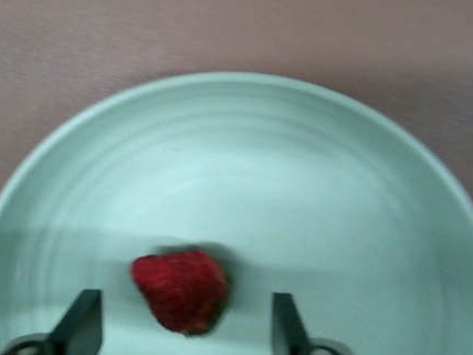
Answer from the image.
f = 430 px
* **the red strawberry offset left or right of the gripper:** Left 0.1 cm
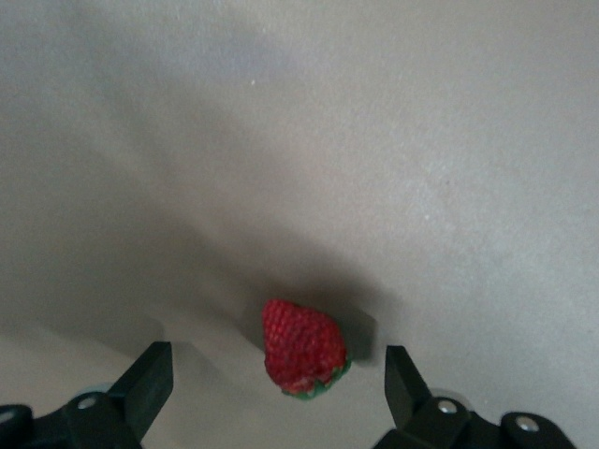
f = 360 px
* **the red strawberry offset left or right of the gripper:** Right 1.2 cm
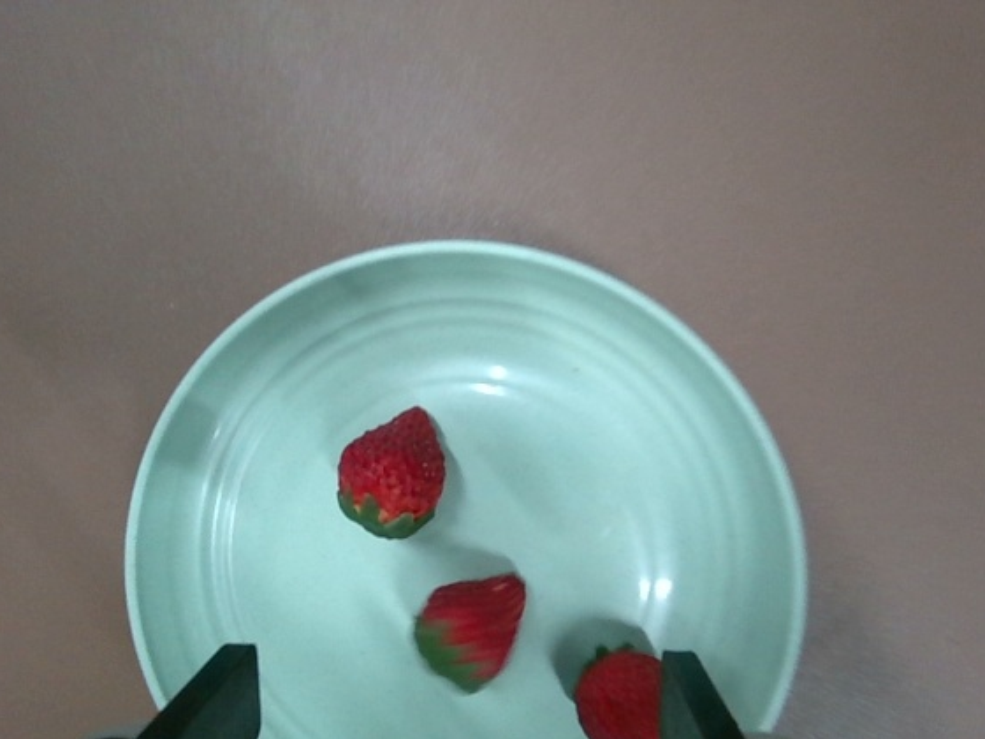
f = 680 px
* **the small red strawberry at (616, 695) offset left or right of the gripper:** Right 4.3 cm
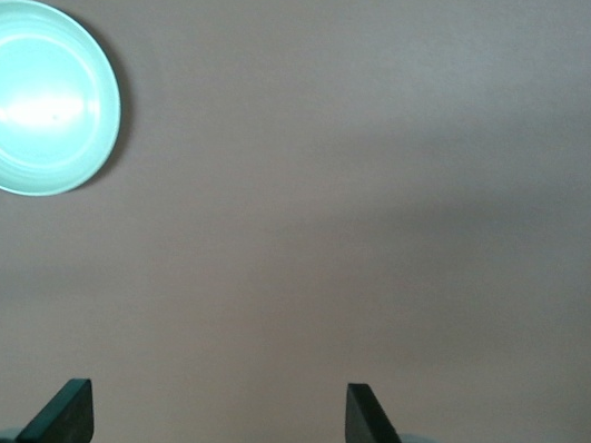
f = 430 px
* **the plate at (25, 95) offset left or right of the gripper:** Left 23.5 cm
